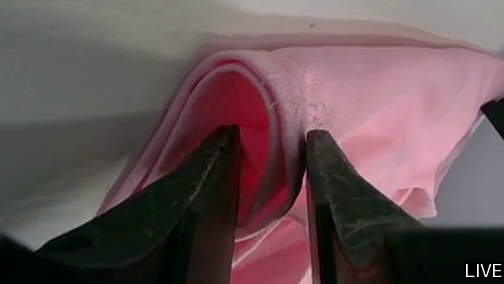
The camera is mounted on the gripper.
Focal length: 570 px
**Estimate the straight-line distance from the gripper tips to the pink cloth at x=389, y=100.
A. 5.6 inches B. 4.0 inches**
A.

